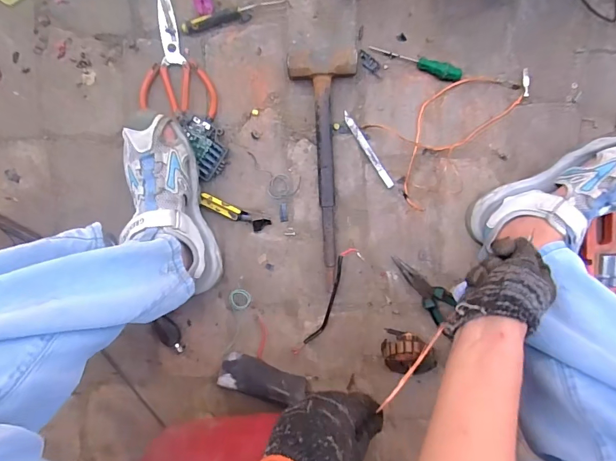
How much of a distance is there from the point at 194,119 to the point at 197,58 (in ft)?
0.307

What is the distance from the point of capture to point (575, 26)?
61.6 cm

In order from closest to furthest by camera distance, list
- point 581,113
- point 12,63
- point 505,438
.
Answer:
1. point 505,438
2. point 12,63
3. point 581,113

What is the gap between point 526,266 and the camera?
36.8 cm

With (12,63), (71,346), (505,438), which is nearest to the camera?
(505,438)

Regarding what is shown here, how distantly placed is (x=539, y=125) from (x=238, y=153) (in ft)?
1.562

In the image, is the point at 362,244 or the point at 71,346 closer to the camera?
the point at 71,346

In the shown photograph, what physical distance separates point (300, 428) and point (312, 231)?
12.99 inches

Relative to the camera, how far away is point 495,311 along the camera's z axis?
1.128 ft

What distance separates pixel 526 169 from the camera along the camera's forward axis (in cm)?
62.9

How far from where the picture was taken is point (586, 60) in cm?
62.6

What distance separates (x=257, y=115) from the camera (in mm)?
605

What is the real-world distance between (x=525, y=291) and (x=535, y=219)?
221 millimetres

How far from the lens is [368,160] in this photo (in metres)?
0.619

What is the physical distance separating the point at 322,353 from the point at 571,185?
16.91 inches

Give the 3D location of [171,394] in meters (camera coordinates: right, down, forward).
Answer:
(-0.220, 0.264, 0.638)

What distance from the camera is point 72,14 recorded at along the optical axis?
57.0 centimetres

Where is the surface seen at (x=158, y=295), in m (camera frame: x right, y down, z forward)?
(-0.170, 0.074, 0.451)

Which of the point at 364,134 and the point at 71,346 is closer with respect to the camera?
the point at 71,346

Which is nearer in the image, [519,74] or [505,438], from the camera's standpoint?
[505,438]

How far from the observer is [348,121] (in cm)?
61.3

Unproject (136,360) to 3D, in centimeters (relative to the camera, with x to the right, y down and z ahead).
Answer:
(-27.1, 20.5, 62.6)

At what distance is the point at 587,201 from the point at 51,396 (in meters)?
0.623
